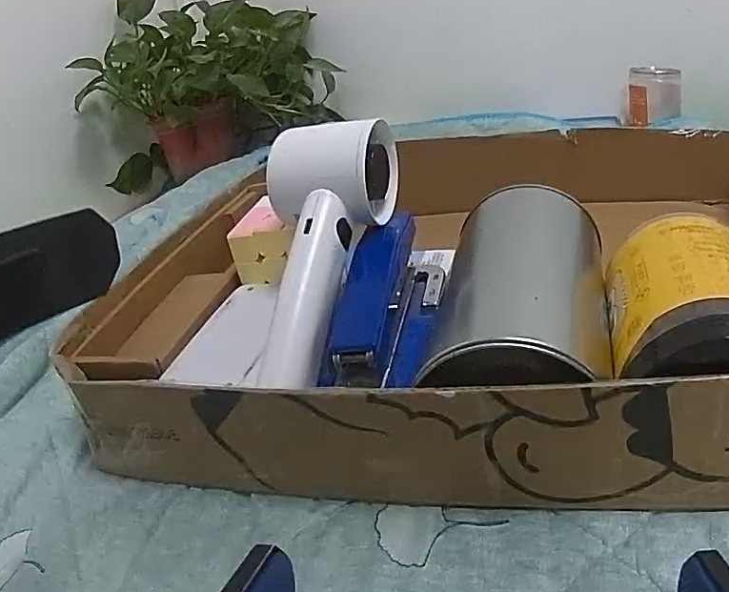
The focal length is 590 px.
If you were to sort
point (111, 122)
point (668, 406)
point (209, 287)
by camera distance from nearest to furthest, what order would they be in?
point (668, 406)
point (209, 287)
point (111, 122)

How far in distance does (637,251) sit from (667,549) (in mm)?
133

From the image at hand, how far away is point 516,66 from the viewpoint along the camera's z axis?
3.134ft

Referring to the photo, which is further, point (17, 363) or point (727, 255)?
point (17, 363)

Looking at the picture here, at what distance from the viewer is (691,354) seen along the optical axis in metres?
0.183

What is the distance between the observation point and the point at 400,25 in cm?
99.6

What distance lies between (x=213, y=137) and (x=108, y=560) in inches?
33.48

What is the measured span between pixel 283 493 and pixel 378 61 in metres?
0.948

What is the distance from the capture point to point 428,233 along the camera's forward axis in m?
0.512

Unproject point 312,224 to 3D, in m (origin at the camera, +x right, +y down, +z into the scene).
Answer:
(-0.026, -0.035, 0.283)

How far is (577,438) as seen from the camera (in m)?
0.199

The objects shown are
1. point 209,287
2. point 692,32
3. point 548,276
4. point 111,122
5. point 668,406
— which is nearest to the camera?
point 668,406

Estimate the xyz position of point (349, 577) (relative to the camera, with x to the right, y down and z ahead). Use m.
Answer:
(-0.010, 0.113, 0.220)

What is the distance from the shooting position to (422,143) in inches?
20.29

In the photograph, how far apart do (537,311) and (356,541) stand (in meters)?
0.123

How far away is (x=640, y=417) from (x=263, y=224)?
0.236 metres

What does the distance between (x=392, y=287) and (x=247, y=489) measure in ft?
0.394

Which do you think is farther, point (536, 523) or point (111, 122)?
point (111, 122)

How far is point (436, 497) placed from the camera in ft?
0.775

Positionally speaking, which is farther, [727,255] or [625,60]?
[625,60]

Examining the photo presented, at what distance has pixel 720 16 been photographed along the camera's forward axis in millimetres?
758

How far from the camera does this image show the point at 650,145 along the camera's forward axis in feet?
1.461

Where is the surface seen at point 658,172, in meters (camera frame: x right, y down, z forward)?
(0.247, -0.115, 0.453)
